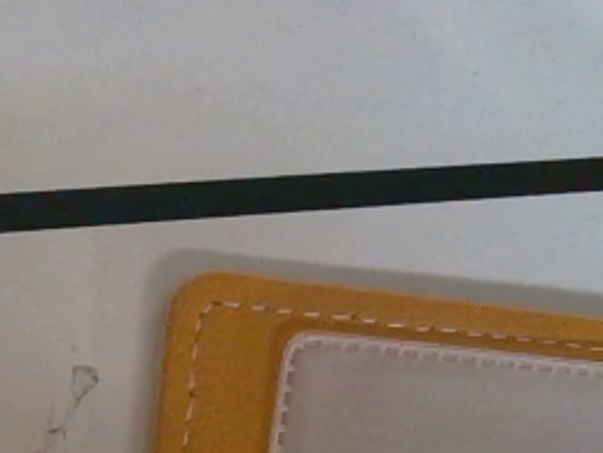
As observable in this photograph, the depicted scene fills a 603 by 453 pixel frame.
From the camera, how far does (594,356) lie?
0.376 ft

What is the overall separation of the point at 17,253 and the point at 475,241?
0.170ft

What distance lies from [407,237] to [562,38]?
31mm

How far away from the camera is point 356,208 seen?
0.106 m

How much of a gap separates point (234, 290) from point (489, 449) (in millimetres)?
35

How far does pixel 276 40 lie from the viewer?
105 millimetres

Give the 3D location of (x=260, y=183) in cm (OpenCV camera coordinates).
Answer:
(-0.5, -0.5, 10.2)

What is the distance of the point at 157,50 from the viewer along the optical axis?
0.099m

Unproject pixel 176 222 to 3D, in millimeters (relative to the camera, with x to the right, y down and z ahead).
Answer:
(-13, 0, 98)

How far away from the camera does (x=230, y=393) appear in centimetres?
9.7

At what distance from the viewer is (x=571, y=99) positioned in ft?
0.387

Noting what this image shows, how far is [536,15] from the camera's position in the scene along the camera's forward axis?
0.117 meters

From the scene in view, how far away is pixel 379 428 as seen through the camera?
0.104 m

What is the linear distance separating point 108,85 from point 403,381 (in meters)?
0.045

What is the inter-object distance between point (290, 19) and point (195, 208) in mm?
24

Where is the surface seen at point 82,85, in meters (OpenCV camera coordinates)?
(-0.023, -0.015, 0.096)

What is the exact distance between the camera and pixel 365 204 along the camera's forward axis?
10.6 cm

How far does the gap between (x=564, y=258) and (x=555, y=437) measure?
2.1 cm
